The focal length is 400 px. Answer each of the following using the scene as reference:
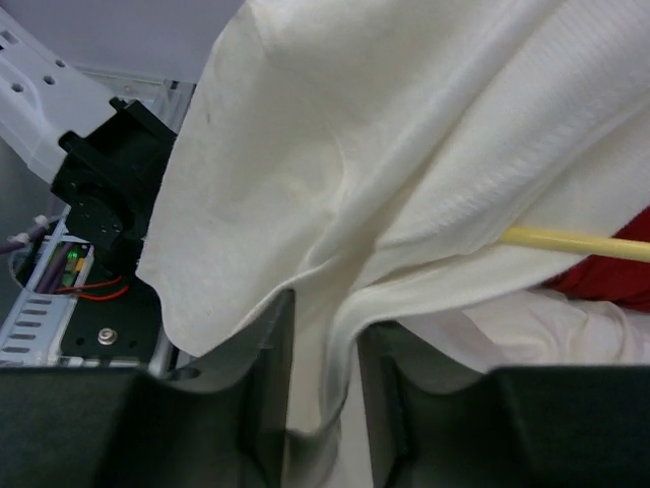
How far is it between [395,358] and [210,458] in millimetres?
43

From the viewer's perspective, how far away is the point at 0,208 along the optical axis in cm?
38.3

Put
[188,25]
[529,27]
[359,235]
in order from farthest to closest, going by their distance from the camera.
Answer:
[188,25] → [359,235] → [529,27]

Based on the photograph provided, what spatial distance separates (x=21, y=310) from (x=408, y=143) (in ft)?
1.192

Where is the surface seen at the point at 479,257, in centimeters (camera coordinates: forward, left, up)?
(11.3, -4.3, -0.3)

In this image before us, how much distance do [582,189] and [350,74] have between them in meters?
0.072

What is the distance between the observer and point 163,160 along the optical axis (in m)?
0.277

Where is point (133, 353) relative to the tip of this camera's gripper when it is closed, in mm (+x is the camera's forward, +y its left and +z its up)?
(171, 157, -66)

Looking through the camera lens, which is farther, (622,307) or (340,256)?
(622,307)

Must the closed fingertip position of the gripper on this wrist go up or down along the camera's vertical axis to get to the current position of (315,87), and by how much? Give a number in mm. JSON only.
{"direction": "up", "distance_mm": 71}

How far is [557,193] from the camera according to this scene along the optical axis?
0.338 feet

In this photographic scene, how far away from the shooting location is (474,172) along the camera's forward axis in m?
0.101

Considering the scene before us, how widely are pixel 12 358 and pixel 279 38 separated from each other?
32.8cm

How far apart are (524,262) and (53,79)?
292 mm

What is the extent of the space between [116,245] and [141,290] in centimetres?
6.4

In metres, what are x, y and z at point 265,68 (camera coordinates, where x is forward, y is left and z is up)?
(0.131, 0.021, 0.060)

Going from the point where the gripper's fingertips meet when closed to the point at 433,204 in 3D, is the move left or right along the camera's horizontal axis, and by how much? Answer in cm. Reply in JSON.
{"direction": "right", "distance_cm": 3.0}

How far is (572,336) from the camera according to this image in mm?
368

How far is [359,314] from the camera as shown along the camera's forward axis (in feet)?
0.381

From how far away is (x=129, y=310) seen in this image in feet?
1.118

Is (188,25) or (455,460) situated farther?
(188,25)

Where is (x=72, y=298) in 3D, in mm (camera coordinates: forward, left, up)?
(342, 223, -43)

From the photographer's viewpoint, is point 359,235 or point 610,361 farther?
point 610,361

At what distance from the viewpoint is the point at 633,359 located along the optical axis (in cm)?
36.7

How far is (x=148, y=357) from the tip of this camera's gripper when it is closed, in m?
0.235

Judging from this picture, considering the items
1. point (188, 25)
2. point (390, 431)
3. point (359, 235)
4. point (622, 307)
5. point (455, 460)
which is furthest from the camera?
point (188, 25)

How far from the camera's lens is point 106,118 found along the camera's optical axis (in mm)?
266
